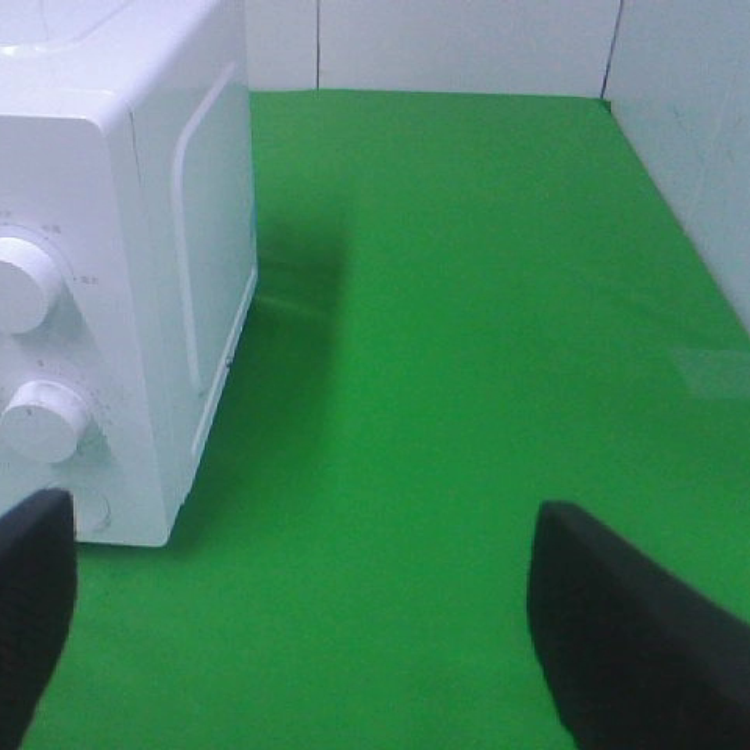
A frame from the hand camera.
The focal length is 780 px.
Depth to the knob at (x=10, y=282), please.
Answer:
About 31.0 centimetres
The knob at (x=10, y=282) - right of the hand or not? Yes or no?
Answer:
No
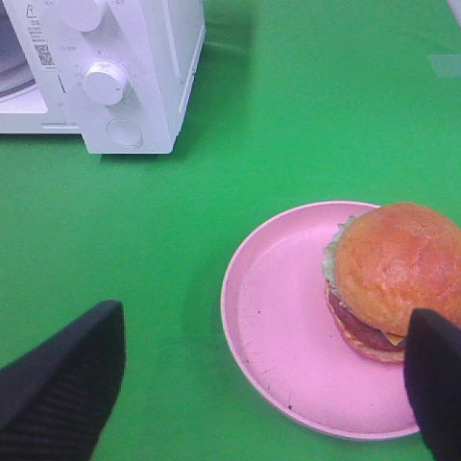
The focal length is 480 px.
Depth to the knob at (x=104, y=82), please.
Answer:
About 43.7 centimetres
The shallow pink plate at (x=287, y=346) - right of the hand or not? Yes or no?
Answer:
Yes
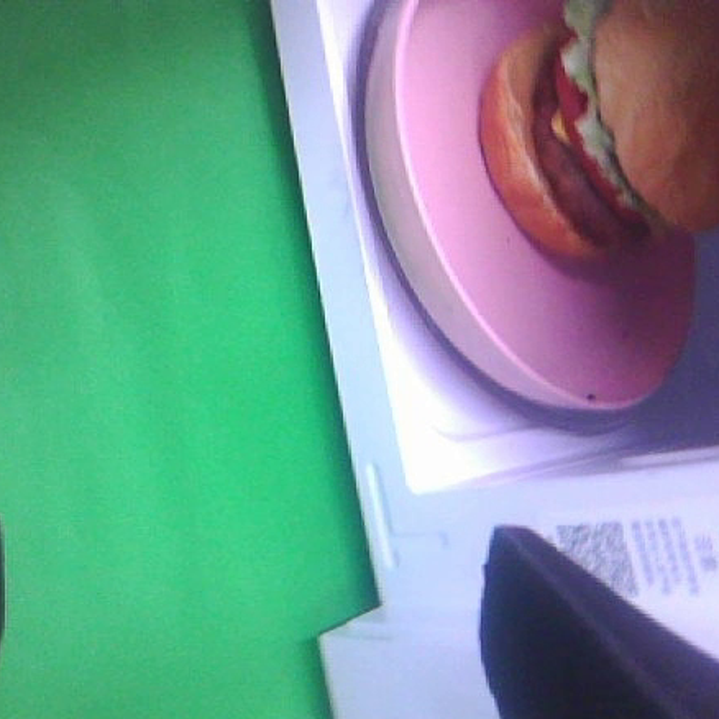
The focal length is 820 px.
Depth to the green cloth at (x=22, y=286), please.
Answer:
About 27.8 centimetres
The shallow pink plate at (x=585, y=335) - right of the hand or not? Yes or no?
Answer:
Yes
